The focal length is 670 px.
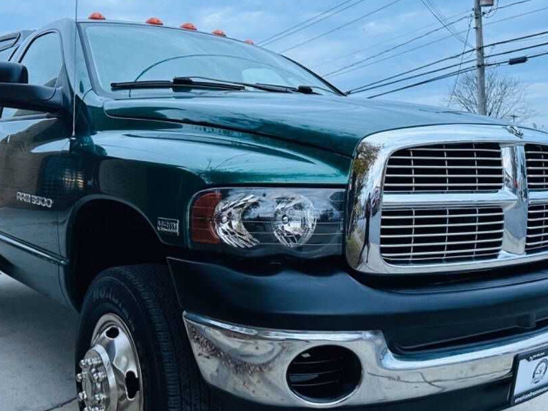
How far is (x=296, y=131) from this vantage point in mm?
2129

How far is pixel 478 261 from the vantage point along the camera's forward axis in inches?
85.2

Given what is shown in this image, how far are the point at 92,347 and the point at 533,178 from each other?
1.73 m

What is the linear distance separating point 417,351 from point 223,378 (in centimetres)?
58

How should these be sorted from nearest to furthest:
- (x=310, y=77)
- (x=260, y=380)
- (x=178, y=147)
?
1. (x=260, y=380)
2. (x=178, y=147)
3. (x=310, y=77)

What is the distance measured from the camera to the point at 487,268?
2198 millimetres

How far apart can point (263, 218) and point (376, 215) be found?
12.9 inches

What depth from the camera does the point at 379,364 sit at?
1888 mm

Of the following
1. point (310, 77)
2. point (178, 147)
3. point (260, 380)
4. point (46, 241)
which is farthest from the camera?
point (310, 77)

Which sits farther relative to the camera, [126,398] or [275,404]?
[126,398]

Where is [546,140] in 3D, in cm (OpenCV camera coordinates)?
(99, -23, 244)

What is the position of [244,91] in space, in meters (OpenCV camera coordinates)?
(-0.13, -0.52, 3.00)

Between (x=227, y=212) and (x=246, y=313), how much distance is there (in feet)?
0.99

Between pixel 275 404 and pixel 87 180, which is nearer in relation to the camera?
pixel 275 404

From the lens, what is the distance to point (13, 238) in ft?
11.3

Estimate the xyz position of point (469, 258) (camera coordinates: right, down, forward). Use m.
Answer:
(0.62, 0.17, 2.15)

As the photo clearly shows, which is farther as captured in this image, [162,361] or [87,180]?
[87,180]

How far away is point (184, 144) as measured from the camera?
2.26 m

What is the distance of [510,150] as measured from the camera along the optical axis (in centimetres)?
225

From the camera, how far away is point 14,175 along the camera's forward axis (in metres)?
3.36

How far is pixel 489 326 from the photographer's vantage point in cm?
210

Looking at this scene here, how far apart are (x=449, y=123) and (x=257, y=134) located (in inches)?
24.7

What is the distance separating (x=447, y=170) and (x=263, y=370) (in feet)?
2.76
